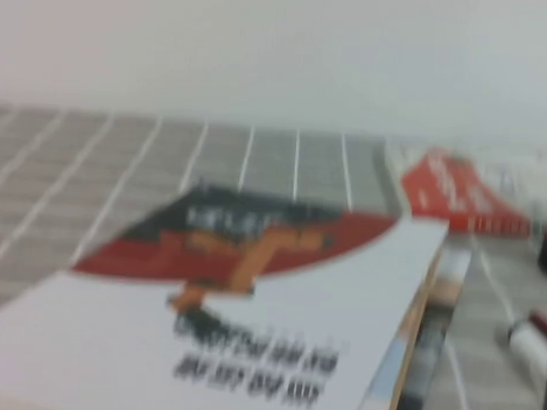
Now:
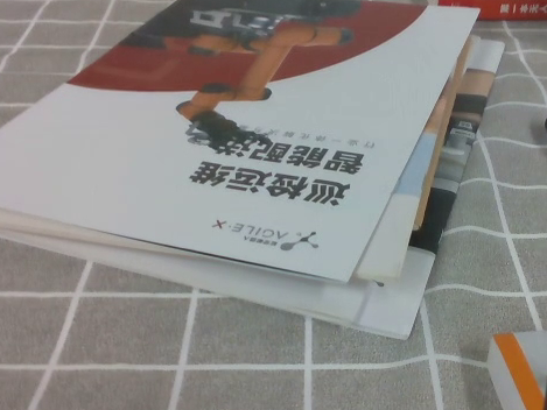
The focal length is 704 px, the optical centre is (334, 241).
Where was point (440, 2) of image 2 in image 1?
[413, 214]
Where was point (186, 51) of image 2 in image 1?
[179, 246]
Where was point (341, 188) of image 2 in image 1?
[316, 387]
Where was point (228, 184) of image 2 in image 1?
[208, 379]
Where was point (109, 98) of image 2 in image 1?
[102, 287]
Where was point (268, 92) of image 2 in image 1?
[253, 289]
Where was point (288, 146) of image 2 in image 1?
[268, 342]
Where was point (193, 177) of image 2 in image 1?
[175, 370]
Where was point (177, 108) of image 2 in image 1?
[167, 301]
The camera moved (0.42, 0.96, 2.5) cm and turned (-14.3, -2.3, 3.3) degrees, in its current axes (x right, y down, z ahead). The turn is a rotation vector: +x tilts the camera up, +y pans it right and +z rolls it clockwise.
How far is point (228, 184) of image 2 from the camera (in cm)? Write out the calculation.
Same point in image 1: (208, 379)
Lens distortion: small
Corrected for the turn = (208, 379) rotated by (14.3, 2.3, -3.3) degrees = (242, 207)
Disparity in y = 207 − 184 = 23 px
Pixels from centre = 207 − 241 = -34 px
Depth = (focal length × move down − pixels from centre × move ahead) / disparity = (704 × 0.96 − (-34) × 2.5) / 23 = (675.84 − (-85)) / 23 = 760.84 / 23 = 33.1 cm
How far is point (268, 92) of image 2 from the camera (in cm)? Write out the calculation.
Same point in image 1: (253, 289)
Lens distortion: small
Corrected for the turn = (253, 289) rotated by (14.3, 2.3, -3.3) degrees = (279, 116)
Disparity in y = 116 − 92 = 24 px
Pixels from centre = 116 − 241 = -125 px
Depth = (focal length × move down − pixels from centre × move ahead) / disparity = (704 × 0.96 − (-125) × 2.5) / 24 = (675.84 − (-312.5)) / 24 = 988.34 / 24 = 41.2 cm
